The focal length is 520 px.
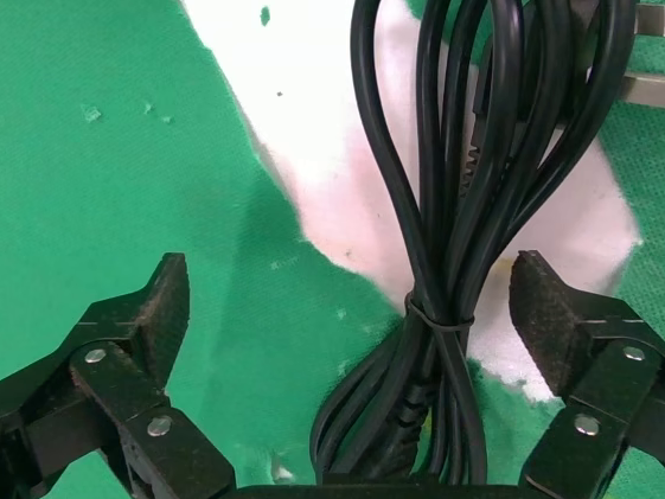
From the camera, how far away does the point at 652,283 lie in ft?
0.491

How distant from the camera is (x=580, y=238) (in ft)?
0.495

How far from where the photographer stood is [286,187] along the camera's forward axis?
0.171 meters

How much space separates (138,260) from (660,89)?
0.174m

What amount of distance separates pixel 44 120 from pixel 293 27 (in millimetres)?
103

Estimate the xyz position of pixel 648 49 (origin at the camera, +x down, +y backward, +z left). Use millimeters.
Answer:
(-51, -131, -80)

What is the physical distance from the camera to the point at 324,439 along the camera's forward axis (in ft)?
0.607

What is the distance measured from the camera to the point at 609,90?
0.365 ft

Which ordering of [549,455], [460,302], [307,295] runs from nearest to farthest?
[549,455], [460,302], [307,295]

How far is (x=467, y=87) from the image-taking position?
13.8cm

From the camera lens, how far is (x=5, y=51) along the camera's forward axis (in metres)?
0.182

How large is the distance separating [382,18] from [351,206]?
0.057m

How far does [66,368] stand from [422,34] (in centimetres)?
11.4

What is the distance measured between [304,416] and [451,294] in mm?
88

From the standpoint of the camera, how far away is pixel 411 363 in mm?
154

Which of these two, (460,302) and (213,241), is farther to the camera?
(213,241)

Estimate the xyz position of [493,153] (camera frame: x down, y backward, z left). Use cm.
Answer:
(-2.2, -12.1, -3.8)

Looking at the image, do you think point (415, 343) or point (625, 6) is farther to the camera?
point (415, 343)

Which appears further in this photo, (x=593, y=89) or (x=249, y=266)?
(x=249, y=266)

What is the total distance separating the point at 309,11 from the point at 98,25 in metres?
0.075

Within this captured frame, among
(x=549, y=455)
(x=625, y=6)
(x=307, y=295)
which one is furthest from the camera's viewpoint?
(x=307, y=295)

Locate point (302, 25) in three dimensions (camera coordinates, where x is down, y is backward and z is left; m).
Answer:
(-0.067, -0.152, 0.009)

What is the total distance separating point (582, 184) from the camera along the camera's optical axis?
5.74 inches
